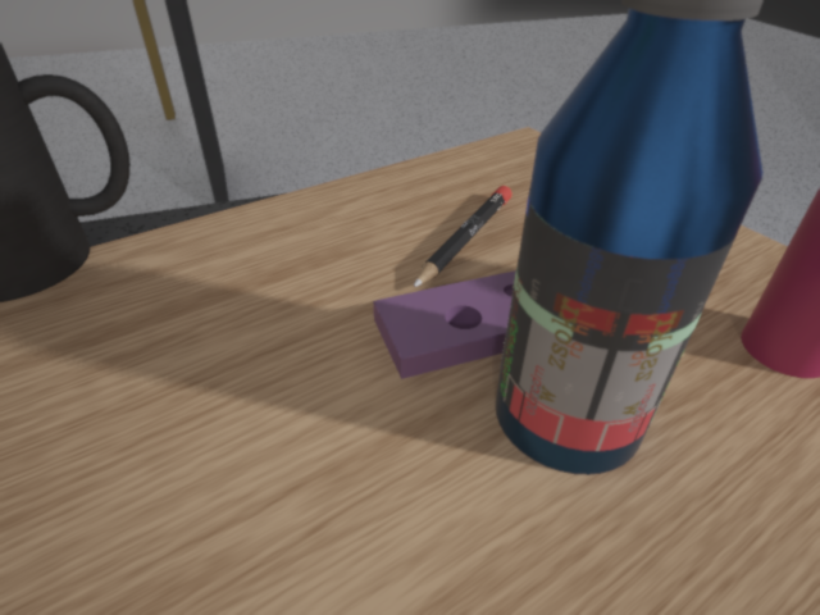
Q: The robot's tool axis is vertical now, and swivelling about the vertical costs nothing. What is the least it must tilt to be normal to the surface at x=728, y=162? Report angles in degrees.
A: about 63°
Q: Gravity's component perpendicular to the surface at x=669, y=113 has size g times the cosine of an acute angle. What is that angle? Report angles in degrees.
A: about 62°
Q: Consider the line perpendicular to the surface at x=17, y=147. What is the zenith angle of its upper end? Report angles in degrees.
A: about 90°
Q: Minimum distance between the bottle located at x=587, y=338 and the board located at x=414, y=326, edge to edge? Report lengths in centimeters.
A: about 1.0 cm
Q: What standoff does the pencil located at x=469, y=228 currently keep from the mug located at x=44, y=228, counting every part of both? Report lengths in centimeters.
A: about 16.8 cm
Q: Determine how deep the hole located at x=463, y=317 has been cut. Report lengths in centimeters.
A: about 1.1 cm
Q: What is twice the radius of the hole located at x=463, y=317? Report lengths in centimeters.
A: about 1.7 cm
